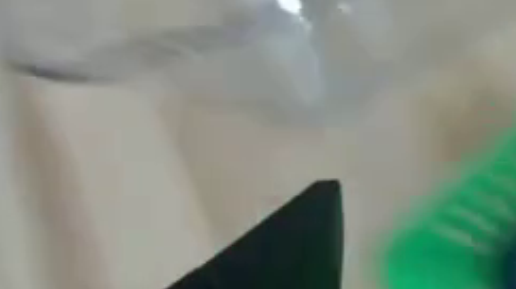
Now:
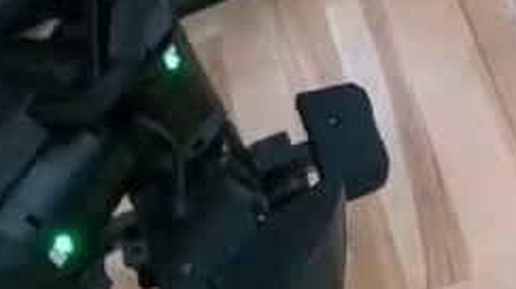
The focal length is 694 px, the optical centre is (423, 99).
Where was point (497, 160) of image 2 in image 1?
[132, 134]
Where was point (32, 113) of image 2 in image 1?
moved
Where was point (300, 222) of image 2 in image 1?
on the gripper
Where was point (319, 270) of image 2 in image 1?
on the gripper
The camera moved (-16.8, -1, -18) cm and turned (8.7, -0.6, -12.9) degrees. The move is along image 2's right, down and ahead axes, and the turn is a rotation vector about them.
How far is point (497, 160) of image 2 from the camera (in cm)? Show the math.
Match in image 1: (132, 134)
Lens distortion: small
Without the rotation = (132, 134) rotated by (-8.7, 0.6, 12.9) degrees = (125, 174)
Shift in x = 125 - 497 = -372 px
Pixels from centre = 125 - 423 = -298 px
Depth = (focal length * move right - pixels from centre * move ahead) / shift = (694 * (-16.8) - (-298) * (-18)) / (-372) = (-11659.2 - 5364) / (-372) = -17023.2 / (-372) = 45.8 cm
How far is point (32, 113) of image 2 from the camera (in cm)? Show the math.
Match in image 1: it moved, so can't triangulate
Estimated depth ≈ 23.3 cm
